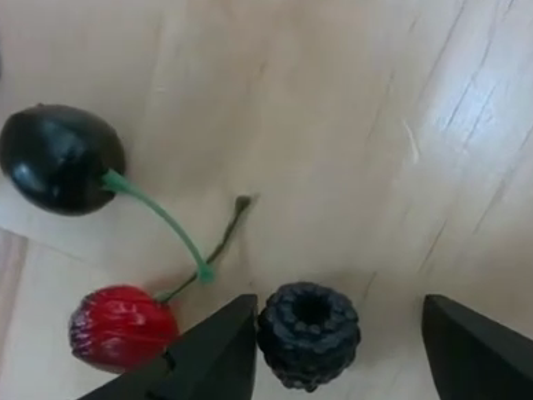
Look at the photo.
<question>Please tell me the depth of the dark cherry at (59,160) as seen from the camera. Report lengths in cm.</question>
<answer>approx. 9.9 cm</answer>
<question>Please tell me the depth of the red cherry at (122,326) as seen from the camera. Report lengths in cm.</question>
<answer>approx. 10.9 cm</answer>
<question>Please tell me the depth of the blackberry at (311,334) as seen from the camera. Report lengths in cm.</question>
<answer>approx. 10.7 cm</answer>
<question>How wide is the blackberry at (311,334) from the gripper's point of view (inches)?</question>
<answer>approx. 1.0 in</answer>
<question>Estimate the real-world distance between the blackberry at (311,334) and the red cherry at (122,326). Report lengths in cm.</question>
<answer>approx. 4.6 cm</answer>
